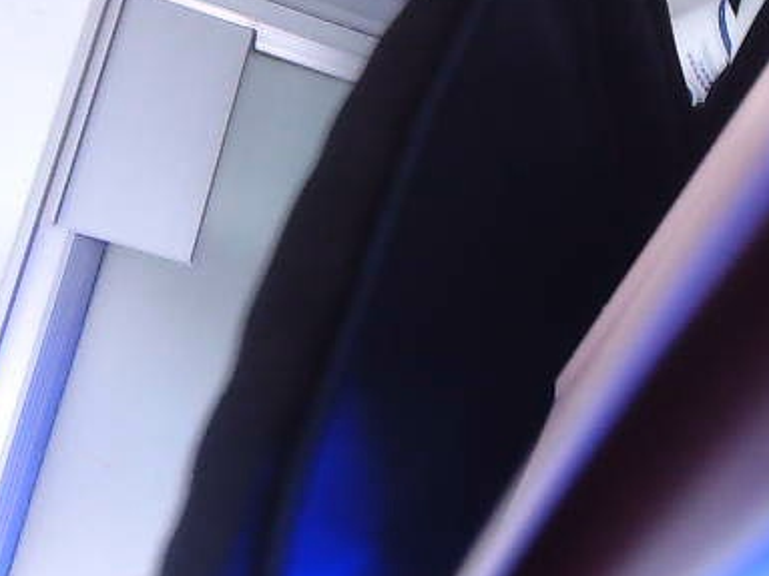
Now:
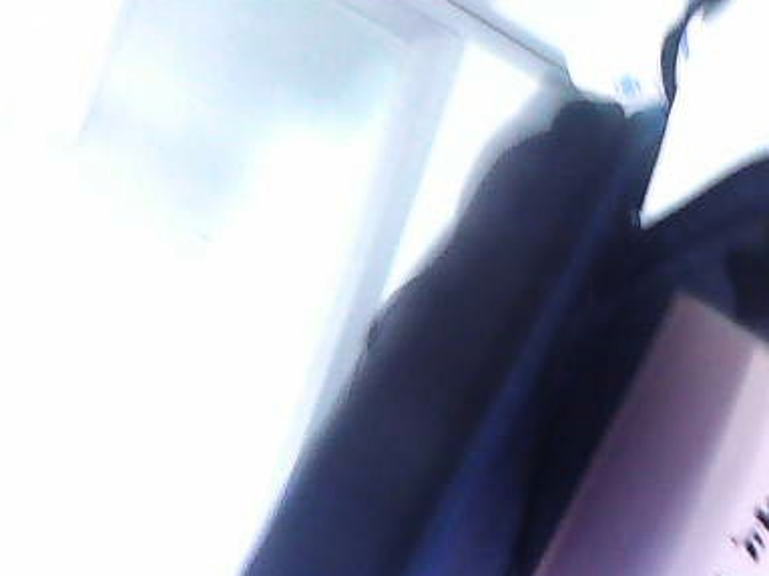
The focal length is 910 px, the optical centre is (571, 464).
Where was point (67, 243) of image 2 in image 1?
[200, 353]
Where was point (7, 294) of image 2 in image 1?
[152, 404]
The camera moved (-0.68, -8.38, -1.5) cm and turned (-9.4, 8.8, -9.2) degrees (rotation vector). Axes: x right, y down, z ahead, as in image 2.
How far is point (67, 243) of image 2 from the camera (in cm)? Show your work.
In image 1: (200, 353)
Lens distortion: small
With the camera's turn undone = (200, 353) rotated by (9.4, -8.8, 9.2) degrees = (44, 103)
Parallax in y = 103 - 243 = -140 px
Pixels from centre = 103 - 464 = -361 px
Depth = (focal length · move down - pixels from centre · move ahead) / parallax = (910 · (-8.38) - (-361) · (-1.5)) / (-140) = (-7625.8 - 541.5) / (-140) = -8167.3 / (-140) = 58.3 cm
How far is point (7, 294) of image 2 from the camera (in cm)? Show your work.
In image 1: (152, 404)
Lens distortion: small
With the camera's turn undone = (152, 404) rotated by (9.4, -8.8, 9.2) degrees = (-19, 151)
Parallax in y = 151 - 294 = -143 px
Pixels from centre = 151 - 464 = -313 px
Depth = (focal length · move down - pixels from centre · move ahead) / parallax = (910 · (-8.38) - (-313) · (-1.5)) / (-143) = (-7625.8 - 469.5) / (-143) = -8095.3 / (-143) = 56.6 cm
